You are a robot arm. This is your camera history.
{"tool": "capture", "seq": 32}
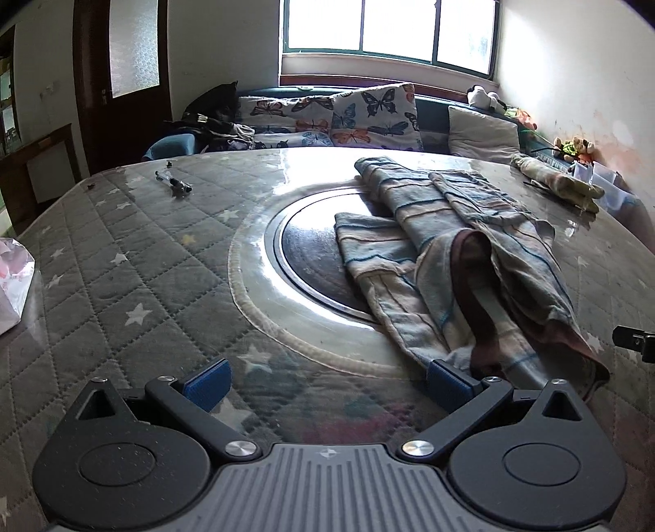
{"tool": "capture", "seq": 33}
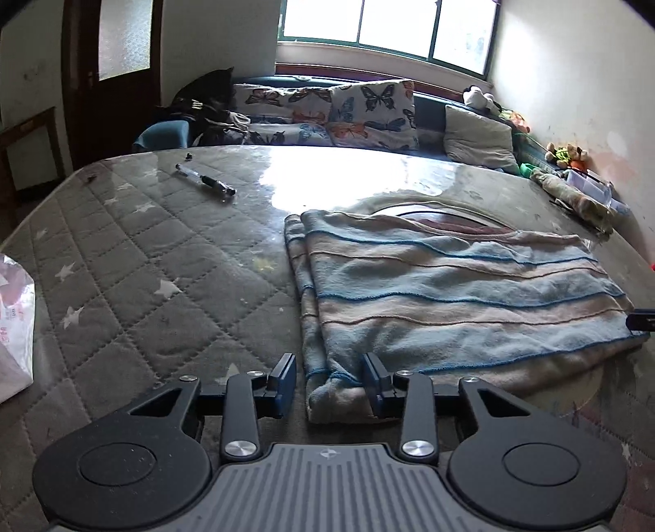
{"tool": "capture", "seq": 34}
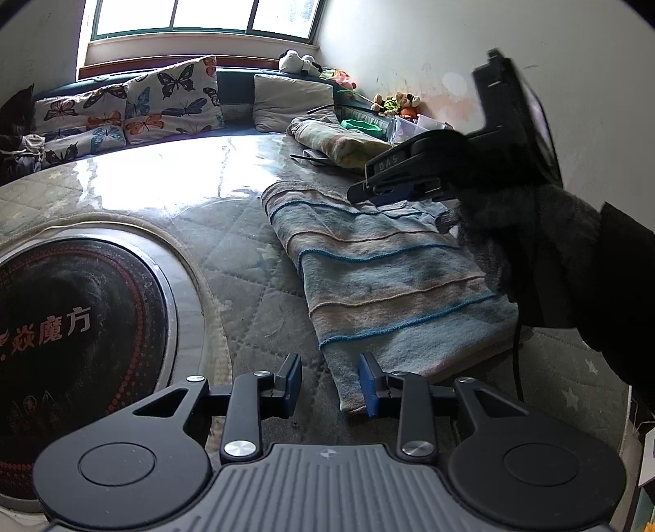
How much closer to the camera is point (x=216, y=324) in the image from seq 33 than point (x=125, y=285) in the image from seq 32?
0.03 meters
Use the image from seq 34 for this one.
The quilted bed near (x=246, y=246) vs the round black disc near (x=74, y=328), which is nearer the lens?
the round black disc
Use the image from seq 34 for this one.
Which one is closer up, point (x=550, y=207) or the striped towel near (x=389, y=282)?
point (x=550, y=207)
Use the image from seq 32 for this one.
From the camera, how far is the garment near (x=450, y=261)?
0.20 meters
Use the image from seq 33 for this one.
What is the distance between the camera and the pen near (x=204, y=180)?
0.34 meters
